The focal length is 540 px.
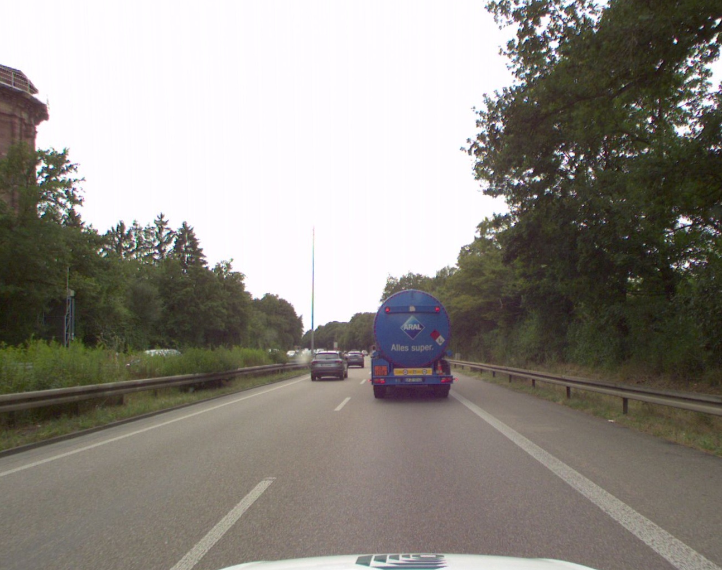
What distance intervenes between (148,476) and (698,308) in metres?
14.3

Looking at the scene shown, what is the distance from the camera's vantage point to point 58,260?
36.7 meters

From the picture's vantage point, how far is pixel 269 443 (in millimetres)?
8986

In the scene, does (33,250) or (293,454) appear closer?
(293,454)

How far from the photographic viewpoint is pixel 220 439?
9.48 meters

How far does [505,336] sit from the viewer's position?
4108 centimetres

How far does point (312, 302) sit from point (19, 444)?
46.4m

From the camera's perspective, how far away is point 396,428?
408 inches

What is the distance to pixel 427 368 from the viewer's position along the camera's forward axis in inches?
634

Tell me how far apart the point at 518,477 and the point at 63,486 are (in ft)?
17.6

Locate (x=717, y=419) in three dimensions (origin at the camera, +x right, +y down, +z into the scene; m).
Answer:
(6.62, 2.46, 9.41)

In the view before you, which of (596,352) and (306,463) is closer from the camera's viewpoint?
(306,463)

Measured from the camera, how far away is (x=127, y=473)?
6948mm

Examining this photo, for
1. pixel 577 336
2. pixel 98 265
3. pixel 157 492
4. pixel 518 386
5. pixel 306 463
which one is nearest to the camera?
pixel 157 492

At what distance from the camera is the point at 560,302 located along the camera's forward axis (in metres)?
28.8

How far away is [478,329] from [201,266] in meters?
35.6

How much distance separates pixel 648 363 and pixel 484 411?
822 centimetres

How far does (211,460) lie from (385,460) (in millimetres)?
2487

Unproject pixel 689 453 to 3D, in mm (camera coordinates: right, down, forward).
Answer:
(4723, 2377, 7269)

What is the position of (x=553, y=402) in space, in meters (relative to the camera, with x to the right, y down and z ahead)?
(5.55, 3.33, 14.90)

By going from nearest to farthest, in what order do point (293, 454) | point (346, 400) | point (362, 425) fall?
point (293, 454)
point (362, 425)
point (346, 400)

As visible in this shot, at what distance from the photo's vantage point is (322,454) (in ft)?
26.1

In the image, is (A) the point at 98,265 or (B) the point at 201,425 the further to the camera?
(A) the point at 98,265
